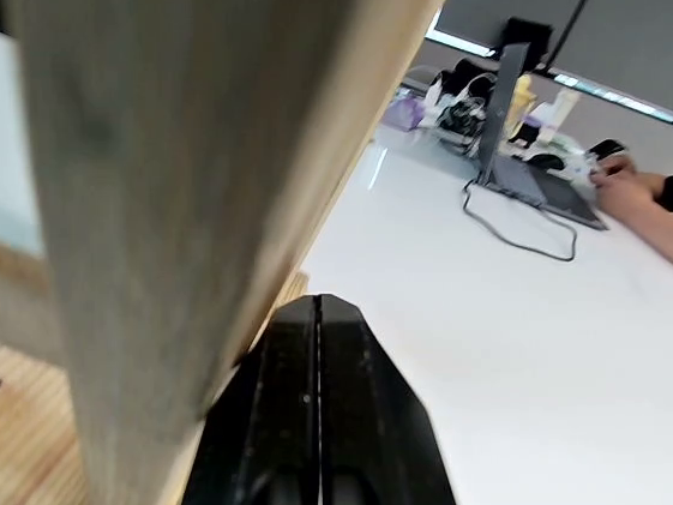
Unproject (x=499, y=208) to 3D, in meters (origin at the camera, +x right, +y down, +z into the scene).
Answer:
(0.292, -0.078, 0.669)

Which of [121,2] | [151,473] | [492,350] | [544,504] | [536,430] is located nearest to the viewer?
[121,2]

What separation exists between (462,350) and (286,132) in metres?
0.311

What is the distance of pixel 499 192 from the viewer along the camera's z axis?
745mm

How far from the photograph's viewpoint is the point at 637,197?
0.772m

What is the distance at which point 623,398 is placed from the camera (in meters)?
0.320

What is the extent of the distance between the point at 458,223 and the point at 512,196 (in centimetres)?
25.2

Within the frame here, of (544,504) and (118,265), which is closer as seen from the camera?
(118,265)

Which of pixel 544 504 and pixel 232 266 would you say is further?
pixel 544 504

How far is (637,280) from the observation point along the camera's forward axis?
560 mm

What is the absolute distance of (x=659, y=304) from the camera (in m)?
0.510

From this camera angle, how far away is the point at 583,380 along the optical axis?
1.070 ft

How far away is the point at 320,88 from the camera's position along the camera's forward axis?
0.043 m

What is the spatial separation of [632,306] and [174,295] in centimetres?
59.4

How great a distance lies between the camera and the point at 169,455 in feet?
0.263

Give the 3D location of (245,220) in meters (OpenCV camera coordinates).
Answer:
(-0.012, -0.004, 0.049)

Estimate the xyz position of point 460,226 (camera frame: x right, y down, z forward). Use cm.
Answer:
(18.3, -3.8, 55.1)

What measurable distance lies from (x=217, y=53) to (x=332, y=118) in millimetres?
15

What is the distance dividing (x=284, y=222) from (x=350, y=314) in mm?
40

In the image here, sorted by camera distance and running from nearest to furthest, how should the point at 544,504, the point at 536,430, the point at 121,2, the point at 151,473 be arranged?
1. the point at 121,2
2. the point at 151,473
3. the point at 544,504
4. the point at 536,430

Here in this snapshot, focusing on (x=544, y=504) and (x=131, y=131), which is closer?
(x=131, y=131)

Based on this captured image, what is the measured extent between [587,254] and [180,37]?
2.264 feet

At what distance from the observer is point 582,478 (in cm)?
23.9
